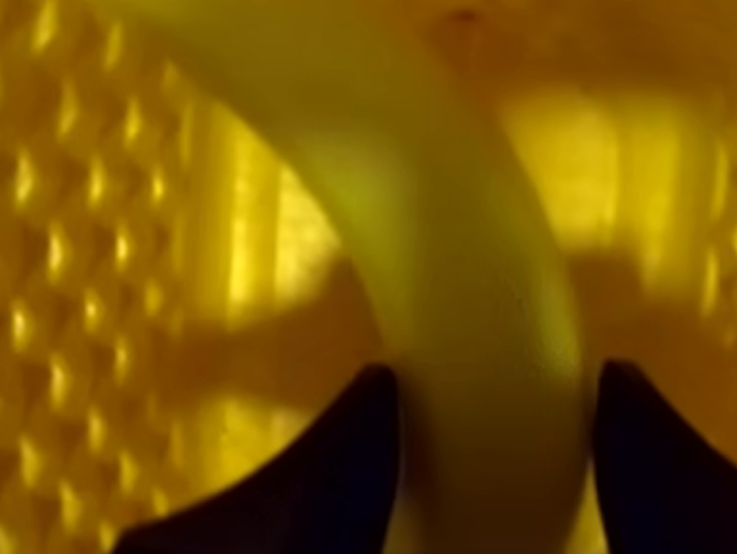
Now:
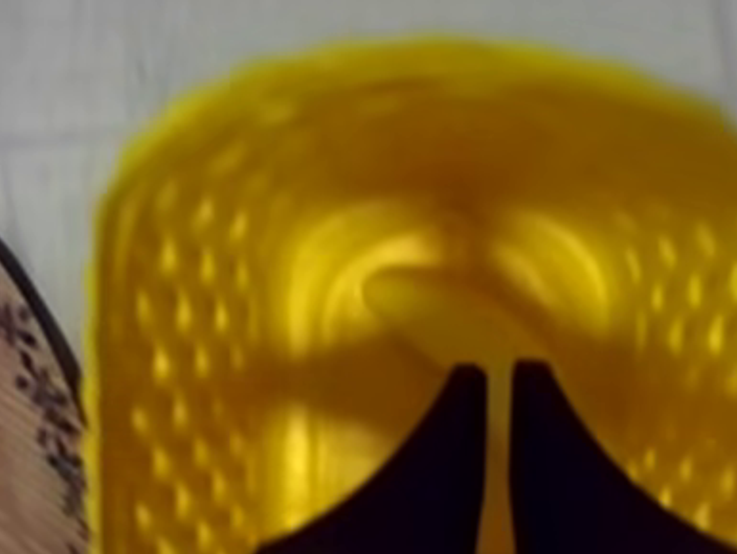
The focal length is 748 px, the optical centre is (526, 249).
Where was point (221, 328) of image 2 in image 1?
[135, 141]
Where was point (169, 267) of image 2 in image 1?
[50, 40]
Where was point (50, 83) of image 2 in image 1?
out of view
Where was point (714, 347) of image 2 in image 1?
out of view
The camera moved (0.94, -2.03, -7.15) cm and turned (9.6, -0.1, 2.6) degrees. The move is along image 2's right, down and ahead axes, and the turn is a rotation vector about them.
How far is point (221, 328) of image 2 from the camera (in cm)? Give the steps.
Same point in image 1: (135, 141)
Lens distortion: too large to triangulate
Depth by eye ≈ 22.4 cm
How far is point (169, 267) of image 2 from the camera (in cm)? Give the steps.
Same point in image 1: (50, 40)
Lens distortion: too large to triangulate
Depth by eye ≈ 19.1 cm
